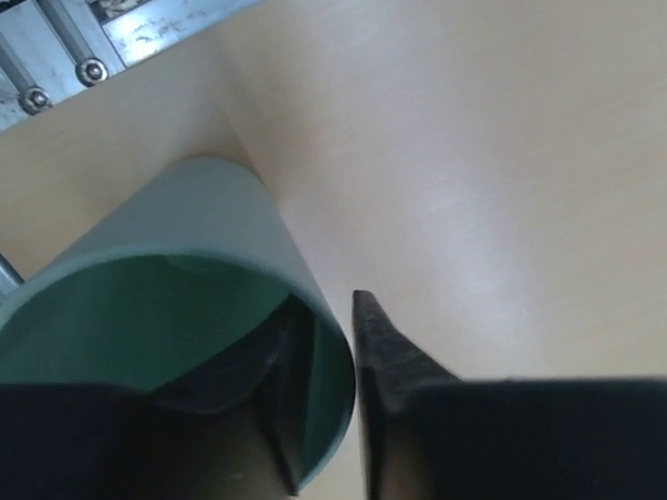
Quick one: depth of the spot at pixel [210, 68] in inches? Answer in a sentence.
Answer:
The spot at pixel [210, 68] lies at roughly 8.1 inches from the camera.
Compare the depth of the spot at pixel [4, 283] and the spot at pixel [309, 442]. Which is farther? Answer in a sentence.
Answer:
When the spot at pixel [4, 283] and the spot at pixel [309, 442] are compared by camera distance, the farther is the spot at pixel [4, 283].
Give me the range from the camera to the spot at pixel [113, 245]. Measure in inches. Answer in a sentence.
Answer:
From the lens, the spot at pixel [113, 245] is about 3.9 inches away.
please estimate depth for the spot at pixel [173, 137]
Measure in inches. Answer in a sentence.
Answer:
The distance between the lens and the spot at pixel [173, 137] is 8.5 inches.
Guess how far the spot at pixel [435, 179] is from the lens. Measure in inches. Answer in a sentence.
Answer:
The camera is separated from the spot at pixel [435, 179] by 9.1 inches.
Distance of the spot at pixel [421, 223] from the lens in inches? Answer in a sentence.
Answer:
The camera is separated from the spot at pixel [421, 223] by 9.5 inches.
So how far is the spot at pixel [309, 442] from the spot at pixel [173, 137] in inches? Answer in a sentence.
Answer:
A string stretched from the spot at pixel [309, 442] to the spot at pixel [173, 137] would measure 5.8 inches.
